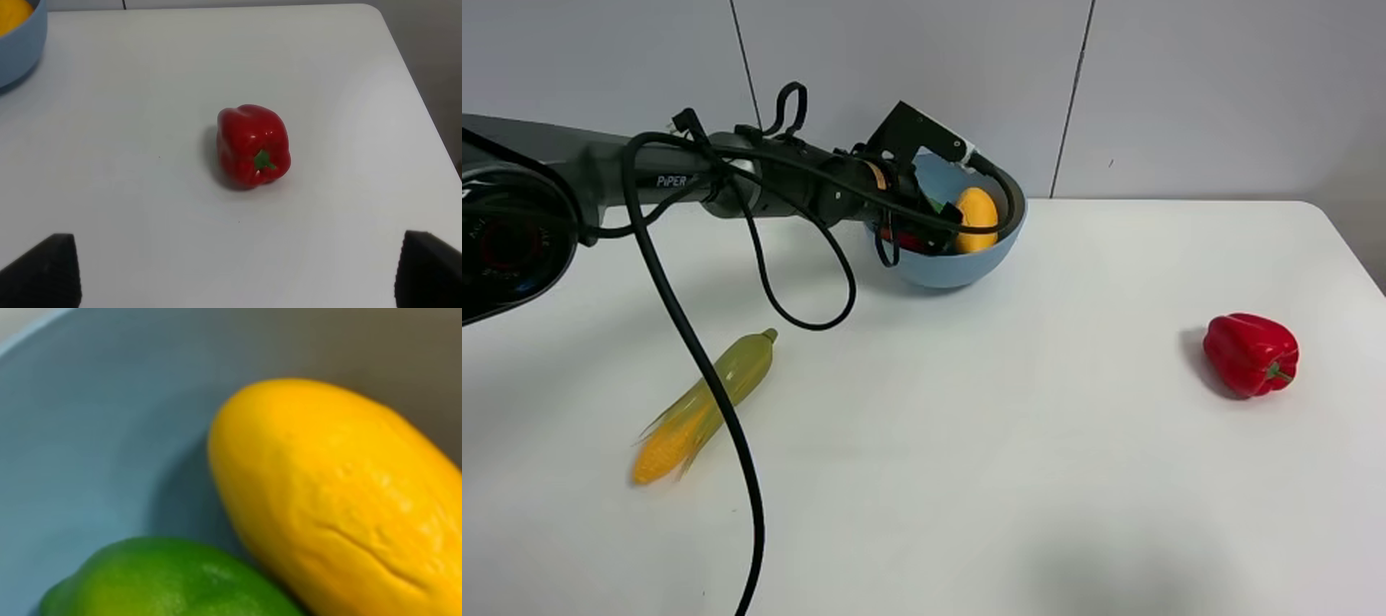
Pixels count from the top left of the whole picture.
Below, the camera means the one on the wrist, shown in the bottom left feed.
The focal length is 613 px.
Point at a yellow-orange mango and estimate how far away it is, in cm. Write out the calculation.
Position in the image: (339, 522)
Endpoints: (289, 586), (435, 446)
Apparent size = sqrt((435 - 289)^2 + (586 - 446)^2) = 202 px
Real size: about 5.4 cm
Distance from the camera = focal length * real size / apparent size = 613 * 5.4 / 202 = 16.4 cm
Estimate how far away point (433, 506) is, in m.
0.15
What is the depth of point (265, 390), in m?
0.17
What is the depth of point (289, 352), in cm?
19.3
